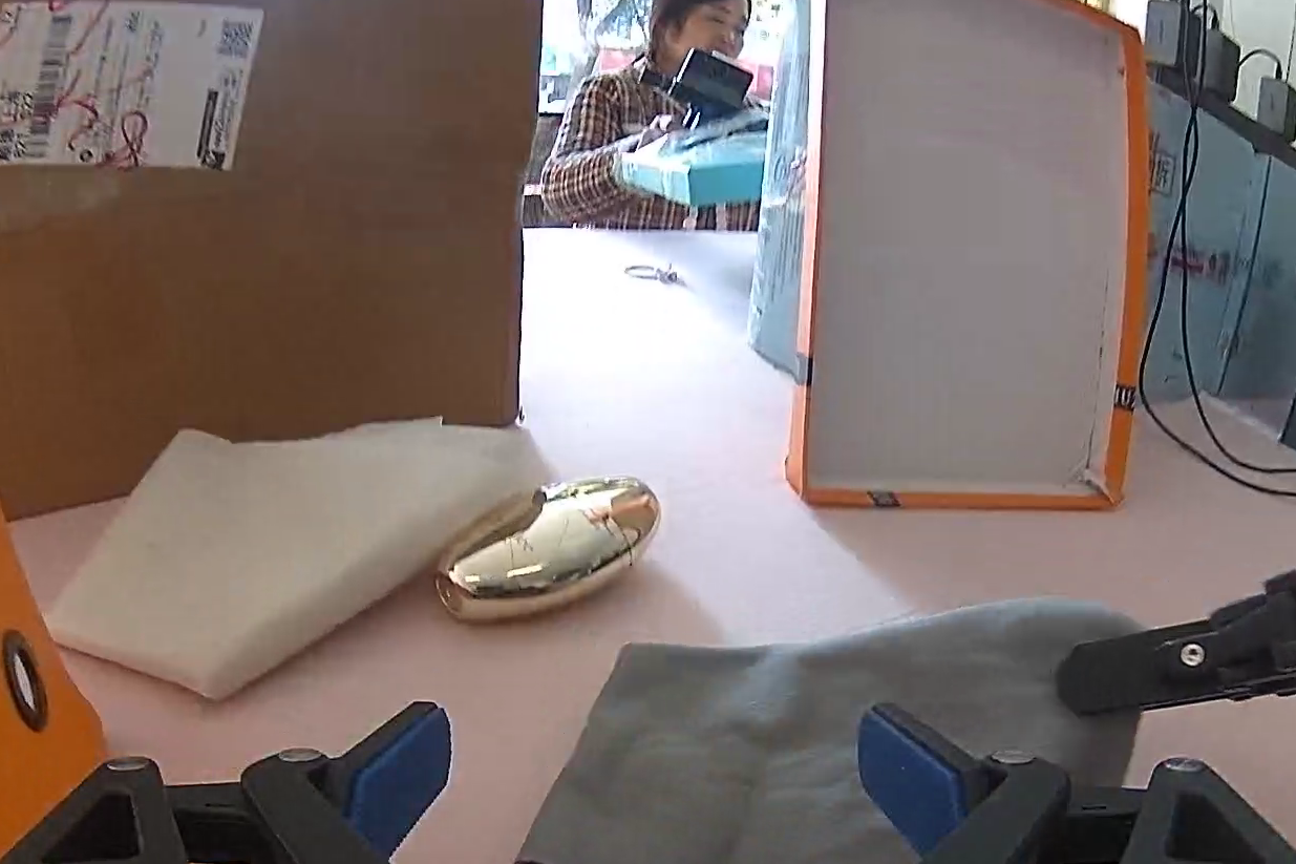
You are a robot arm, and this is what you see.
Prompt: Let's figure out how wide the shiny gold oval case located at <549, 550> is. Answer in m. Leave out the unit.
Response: 0.037

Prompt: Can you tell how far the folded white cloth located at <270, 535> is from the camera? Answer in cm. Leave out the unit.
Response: 27.8

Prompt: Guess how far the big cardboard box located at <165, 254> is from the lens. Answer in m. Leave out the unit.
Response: 0.296

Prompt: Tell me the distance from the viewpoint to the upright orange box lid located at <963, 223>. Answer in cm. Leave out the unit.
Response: 37.4

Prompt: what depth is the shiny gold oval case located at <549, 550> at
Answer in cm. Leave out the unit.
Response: 29.9

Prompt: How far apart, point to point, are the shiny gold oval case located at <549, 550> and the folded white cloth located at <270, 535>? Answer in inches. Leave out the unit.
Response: 4.3

